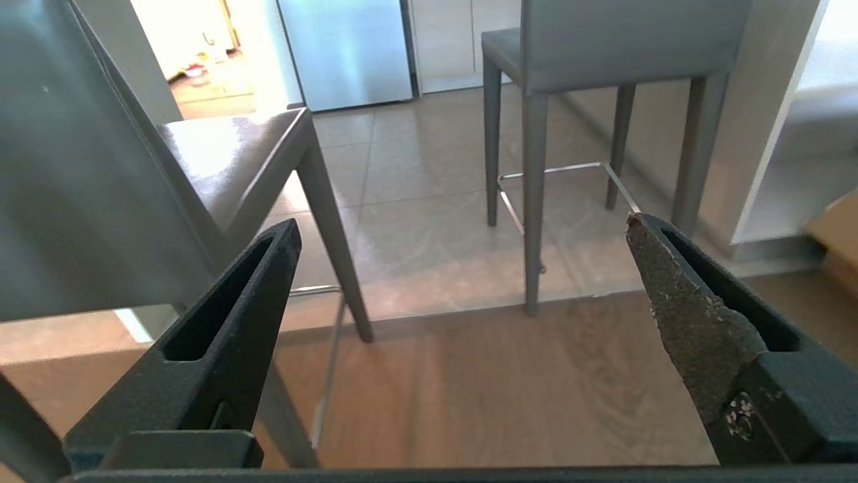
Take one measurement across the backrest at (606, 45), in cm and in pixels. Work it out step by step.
True size ≈ 36.4 cm
Opposite edges: (521, 45), (738, 45)
Size in pixels = 738 − 521 = 217 px
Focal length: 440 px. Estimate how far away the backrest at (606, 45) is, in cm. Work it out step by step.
Distance = focal length × true size / size in pixels = 440 × 36.4 / 217 = 73.8 cm
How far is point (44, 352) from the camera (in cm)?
110.8
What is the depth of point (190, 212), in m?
0.354
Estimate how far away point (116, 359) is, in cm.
106.9
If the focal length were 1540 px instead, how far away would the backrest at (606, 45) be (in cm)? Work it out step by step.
Distance = focal length × true size / size in pixels = 1540 × 36.4 / 217 = 258.3 cm
